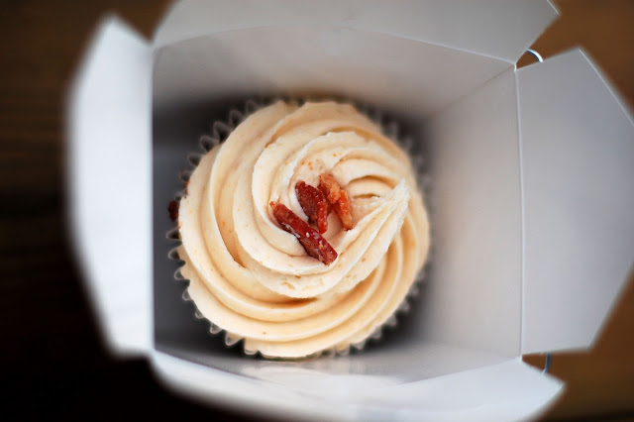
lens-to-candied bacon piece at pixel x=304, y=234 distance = 17.7 centimetres
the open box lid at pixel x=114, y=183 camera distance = 13.7 centimetres
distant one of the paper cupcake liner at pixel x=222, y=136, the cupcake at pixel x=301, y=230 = The paper cupcake liner
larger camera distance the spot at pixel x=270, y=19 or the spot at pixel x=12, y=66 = The spot at pixel x=12, y=66
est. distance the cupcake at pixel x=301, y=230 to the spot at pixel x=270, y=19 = 5.3 centimetres
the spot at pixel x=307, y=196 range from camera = 18.1 centimetres
